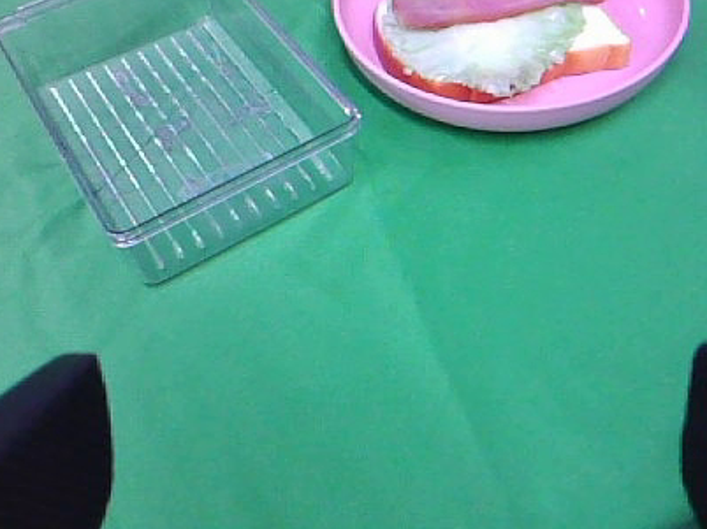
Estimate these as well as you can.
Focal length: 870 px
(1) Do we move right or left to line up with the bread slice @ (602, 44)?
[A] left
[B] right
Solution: B
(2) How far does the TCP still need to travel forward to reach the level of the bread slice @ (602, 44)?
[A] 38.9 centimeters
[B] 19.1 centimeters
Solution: A
